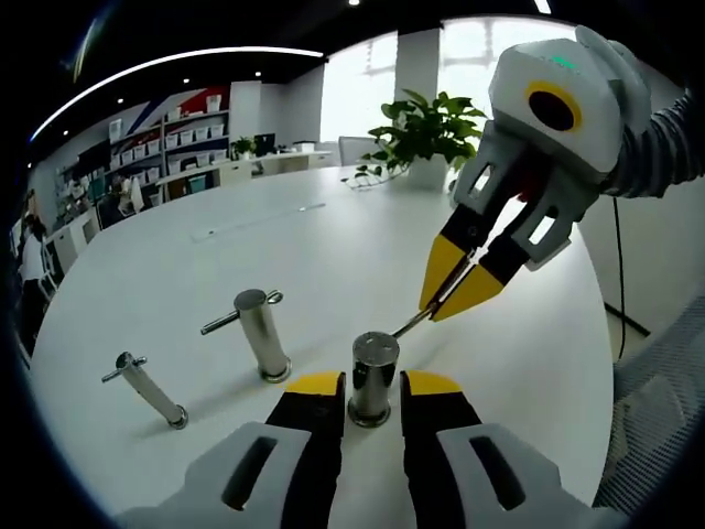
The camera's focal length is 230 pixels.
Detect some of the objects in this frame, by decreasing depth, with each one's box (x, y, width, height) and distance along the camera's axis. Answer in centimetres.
white storage bin: [210, 123, 15, 15], 330.4 cm
white storage bin: [195, 127, 13, 14], 309.5 cm
white storage bin: [206, 95, 15, 17], 298.2 cm
black computer monitor: [254, 133, 21, 23], 291.4 cm
green potted plant: [232, 137, 25, 23], 246.2 cm
green potted plant: [356, 89, 130, 102], 62.6 cm

